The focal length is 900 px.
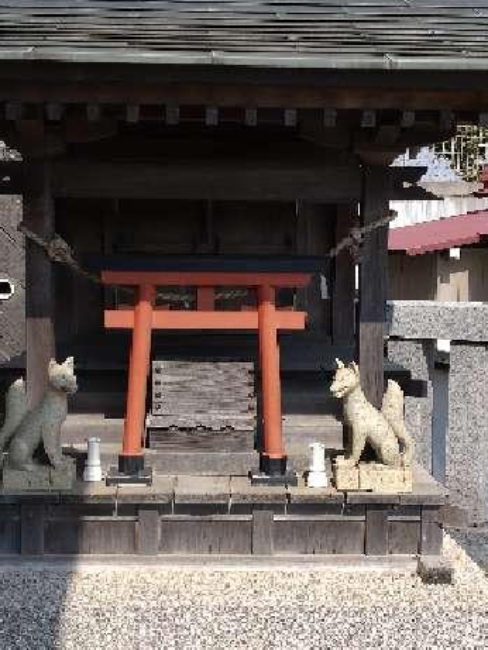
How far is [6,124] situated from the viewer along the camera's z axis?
4.62 m

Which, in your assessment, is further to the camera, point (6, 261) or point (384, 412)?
point (6, 261)

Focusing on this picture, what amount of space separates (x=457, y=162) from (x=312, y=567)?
59.9ft

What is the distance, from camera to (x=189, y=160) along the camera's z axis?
15.5 ft

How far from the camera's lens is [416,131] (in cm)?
469

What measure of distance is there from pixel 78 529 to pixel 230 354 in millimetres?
1332

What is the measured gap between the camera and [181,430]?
4923 mm

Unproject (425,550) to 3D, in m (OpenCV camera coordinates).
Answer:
(0.93, 1.16, 4.58)

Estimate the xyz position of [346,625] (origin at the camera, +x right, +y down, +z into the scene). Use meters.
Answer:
(0.48, 1.41, 4.17)

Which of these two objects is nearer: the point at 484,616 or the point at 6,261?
the point at 484,616

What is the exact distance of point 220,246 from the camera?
5588mm

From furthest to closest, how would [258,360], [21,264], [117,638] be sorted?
1. [21,264]
2. [258,360]
3. [117,638]

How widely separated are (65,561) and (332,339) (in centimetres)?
230

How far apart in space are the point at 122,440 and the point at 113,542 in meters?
0.72

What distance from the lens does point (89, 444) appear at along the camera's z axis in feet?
15.4

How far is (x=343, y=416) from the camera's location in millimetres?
4782

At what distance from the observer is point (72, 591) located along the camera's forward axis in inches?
169

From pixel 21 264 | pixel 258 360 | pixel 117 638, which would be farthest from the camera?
pixel 21 264

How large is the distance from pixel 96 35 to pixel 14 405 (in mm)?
1917

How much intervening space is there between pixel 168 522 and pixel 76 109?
2100 mm

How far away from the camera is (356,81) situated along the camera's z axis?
3.91 m

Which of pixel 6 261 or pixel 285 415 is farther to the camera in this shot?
pixel 6 261

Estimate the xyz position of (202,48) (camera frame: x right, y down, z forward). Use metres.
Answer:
(-0.18, -1.19, 3.92)
